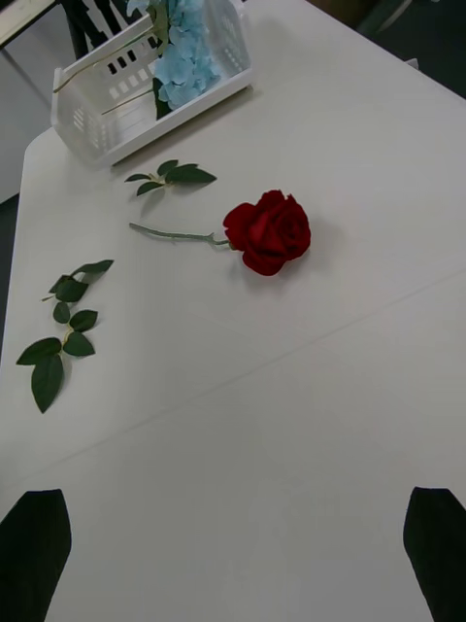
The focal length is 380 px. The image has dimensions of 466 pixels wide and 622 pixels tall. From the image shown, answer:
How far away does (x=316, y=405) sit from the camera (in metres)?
0.350

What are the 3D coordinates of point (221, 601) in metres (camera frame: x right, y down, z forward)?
(-0.005, 0.230, 0.301)

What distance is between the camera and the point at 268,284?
0.441 m

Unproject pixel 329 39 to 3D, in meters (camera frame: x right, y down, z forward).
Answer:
(0.177, -0.476, 0.658)

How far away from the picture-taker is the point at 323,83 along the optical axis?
1.967ft

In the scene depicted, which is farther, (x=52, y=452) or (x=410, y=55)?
(x=410, y=55)

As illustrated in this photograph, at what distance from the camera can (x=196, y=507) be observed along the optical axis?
34.6 cm

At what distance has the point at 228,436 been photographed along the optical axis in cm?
36.8

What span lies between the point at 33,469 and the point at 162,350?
20.3cm

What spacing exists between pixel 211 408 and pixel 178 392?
4.7 cm

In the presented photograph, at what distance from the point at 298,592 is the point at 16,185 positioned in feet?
9.582

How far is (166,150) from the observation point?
68.2 centimetres

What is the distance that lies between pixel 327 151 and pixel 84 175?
489 mm

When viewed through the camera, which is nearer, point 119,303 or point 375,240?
point 375,240

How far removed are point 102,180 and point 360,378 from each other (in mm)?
604

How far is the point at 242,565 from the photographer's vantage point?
308mm

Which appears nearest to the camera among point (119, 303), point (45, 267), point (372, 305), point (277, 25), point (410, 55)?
point (372, 305)

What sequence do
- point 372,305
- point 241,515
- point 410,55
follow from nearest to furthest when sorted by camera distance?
point 241,515 < point 372,305 < point 410,55

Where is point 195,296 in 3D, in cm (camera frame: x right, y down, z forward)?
(-4.0, -1.9, 47.6)

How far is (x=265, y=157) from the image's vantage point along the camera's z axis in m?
0.561

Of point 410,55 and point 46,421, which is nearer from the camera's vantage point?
point 46,421

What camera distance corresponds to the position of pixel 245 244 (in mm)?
402

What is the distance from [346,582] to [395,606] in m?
0.034
